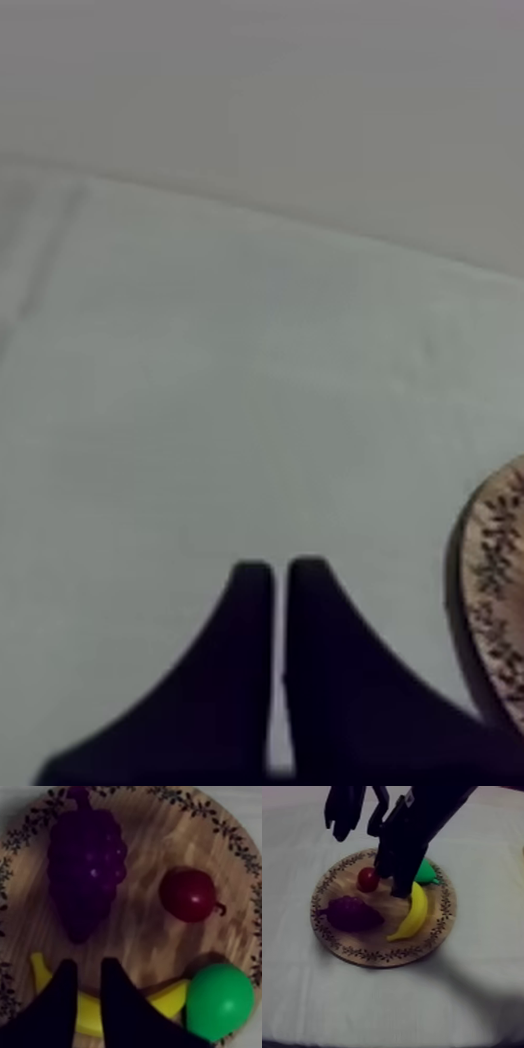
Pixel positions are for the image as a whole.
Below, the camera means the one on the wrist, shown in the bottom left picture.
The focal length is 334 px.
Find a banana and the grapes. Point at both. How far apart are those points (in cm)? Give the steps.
Banana: at (170, 999), depth: about 29.0 cm
Grapes: at (86, 868), depth: about 26.6 cm
Gap in the image plane: about 13.9 cm
Depth gap = 29.0 - 26.6 = 2.4 cm
Total distance = sqrt(gap in the image plane^2 + depth gap^2) = sqrt(13.9^2 + 2.4^2) = 14.1 cm
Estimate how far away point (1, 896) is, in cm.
28.9
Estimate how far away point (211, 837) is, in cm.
33.3
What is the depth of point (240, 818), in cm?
34.9
